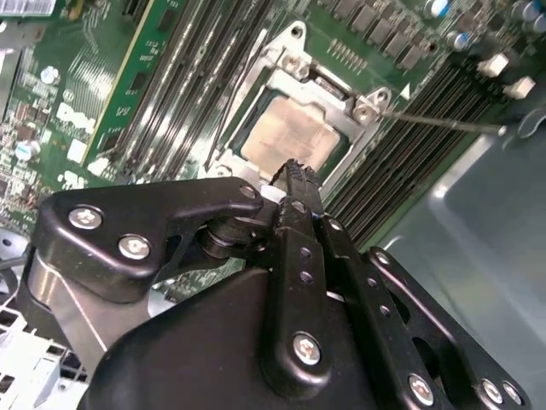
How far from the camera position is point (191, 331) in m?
0.062

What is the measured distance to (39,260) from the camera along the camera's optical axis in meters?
0.068

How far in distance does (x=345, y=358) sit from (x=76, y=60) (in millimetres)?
178

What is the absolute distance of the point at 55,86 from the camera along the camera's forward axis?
17.0 centimetres

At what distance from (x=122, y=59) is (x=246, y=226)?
117 mm

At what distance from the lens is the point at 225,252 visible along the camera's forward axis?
0.108 meters

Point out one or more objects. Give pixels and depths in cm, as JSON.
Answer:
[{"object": "cpu cover", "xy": [290, 137], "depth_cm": 18.0}]

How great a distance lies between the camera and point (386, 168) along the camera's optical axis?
199mm

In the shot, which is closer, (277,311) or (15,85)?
(277,311)

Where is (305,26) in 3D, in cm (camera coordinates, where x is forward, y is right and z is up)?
(16.1, 1.6, 8.4)

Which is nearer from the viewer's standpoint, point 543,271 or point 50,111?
point 543,271

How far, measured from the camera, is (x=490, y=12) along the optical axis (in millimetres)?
162

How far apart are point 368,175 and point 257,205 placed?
4.35 inches

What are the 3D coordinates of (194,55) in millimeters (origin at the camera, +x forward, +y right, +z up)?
(164, -38, 72)

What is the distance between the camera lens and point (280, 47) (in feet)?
0.539

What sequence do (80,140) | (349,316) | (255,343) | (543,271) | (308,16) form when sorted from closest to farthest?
(255,343) → (349,316) → (543,271) → (308,16) → (80,140)

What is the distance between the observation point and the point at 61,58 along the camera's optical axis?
164 millimetres

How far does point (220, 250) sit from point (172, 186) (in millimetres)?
26
